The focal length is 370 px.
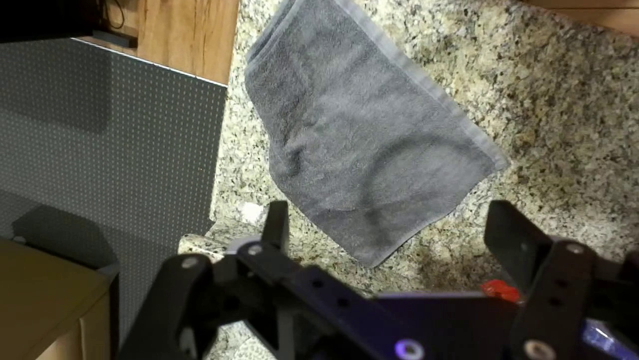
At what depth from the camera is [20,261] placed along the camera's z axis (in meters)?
1.917

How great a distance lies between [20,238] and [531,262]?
2.715 m

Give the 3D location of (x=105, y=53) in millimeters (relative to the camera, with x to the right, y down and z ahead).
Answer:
(-922, -541, 1558)

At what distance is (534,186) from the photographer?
0.577m

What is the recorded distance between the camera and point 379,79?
1.731 feet

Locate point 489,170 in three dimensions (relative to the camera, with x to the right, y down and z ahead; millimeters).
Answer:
(256, -16, 560)

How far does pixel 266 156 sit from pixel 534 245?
0.548 metres

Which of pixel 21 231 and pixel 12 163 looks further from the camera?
pixel 21 231

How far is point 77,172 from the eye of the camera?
1.848 m

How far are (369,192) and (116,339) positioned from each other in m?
2.391

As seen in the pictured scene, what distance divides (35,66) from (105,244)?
3.106 ft

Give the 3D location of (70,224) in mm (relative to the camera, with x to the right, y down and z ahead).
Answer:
(-1380, 240, 2007)

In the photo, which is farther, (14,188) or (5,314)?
(14,188)

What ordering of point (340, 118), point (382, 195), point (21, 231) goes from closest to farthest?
point (340, 118) < point (382, 195) < point (21, 231)

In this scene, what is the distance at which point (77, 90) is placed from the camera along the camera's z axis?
165.2 cm

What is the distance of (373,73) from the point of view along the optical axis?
52.9cm

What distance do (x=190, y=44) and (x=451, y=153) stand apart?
50.55 inches

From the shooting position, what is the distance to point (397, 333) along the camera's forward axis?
7.3 centimetres

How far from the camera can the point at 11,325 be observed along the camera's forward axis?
1601mm

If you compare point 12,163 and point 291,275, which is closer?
point 291,275

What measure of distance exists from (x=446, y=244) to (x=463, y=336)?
0.599 meters

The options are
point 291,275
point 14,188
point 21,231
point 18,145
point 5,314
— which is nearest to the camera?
point 291,275

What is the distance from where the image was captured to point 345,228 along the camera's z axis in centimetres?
64.8
